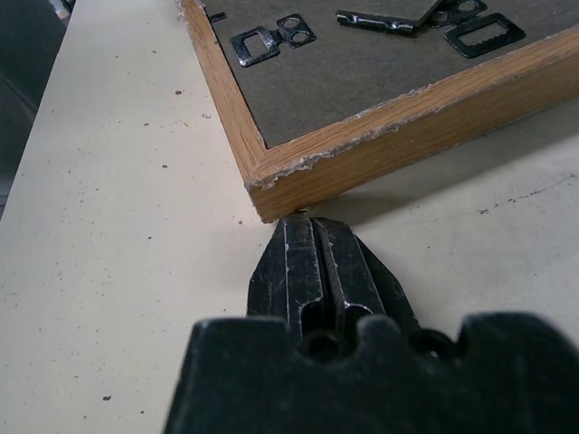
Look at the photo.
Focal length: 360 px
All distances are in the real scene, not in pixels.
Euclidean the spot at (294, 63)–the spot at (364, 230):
65 mm
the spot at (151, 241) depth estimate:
123 mm
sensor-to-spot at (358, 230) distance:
108 mm
